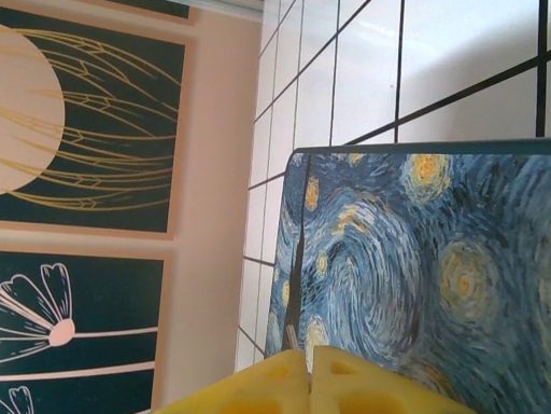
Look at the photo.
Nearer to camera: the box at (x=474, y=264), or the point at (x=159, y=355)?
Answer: The box at (x=474, y=264)
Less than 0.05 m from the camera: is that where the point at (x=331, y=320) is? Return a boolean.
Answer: False
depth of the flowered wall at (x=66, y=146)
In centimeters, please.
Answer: 65.3 cm
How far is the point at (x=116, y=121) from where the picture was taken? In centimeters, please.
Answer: 67.3 cm
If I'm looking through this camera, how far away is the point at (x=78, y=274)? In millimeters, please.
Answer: 648 mm
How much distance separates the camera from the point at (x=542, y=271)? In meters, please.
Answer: 0.061 m
